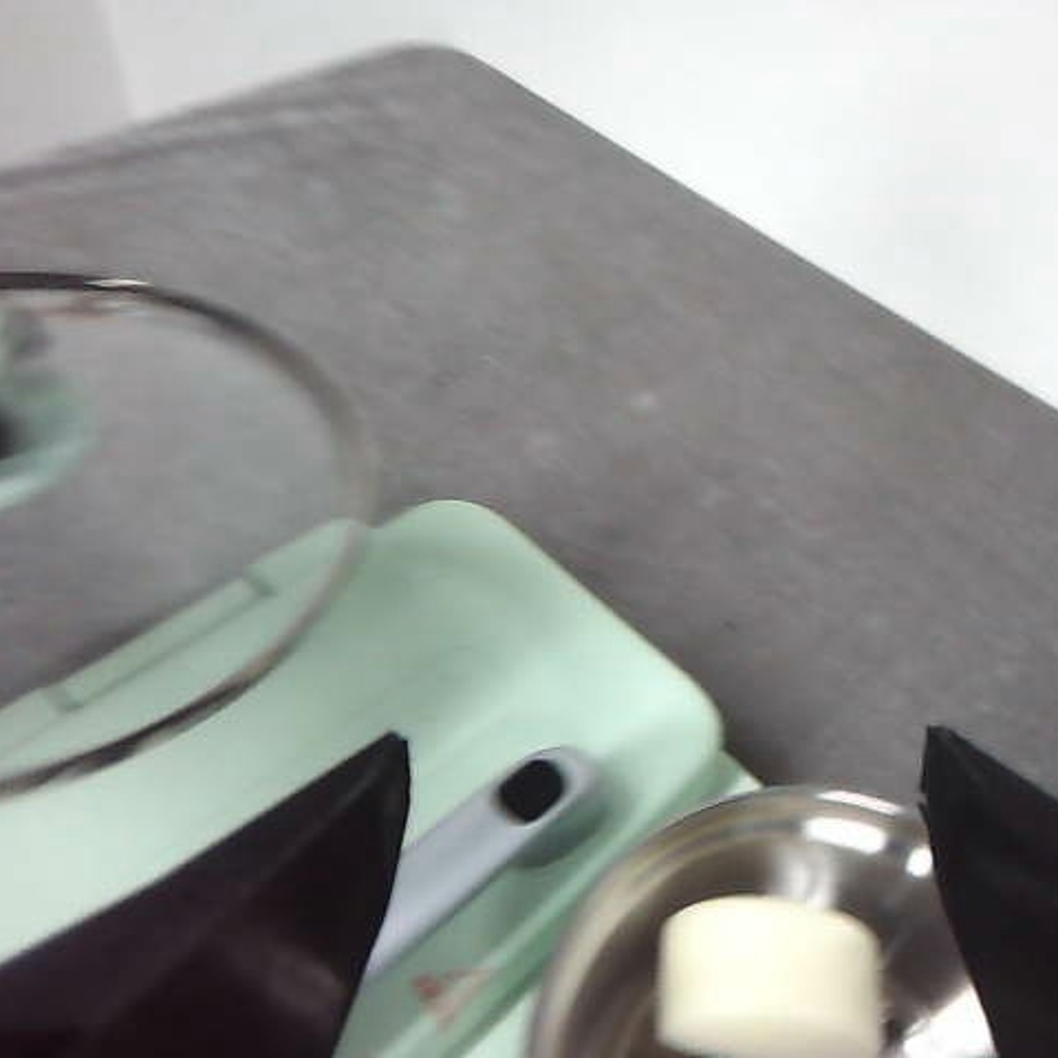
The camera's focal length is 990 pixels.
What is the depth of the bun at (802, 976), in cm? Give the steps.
Real size ≈ 6.2 cm
Opposite edges: (657, 976), (882, 976)
Apparent size = 882 - 657 = 225 px
Depth = focal length · real size / apparent size = 990 · 6.2 / 225 = 27.3 cm
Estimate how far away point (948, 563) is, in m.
0.542
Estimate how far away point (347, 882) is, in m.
0.101
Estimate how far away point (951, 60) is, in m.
0.574
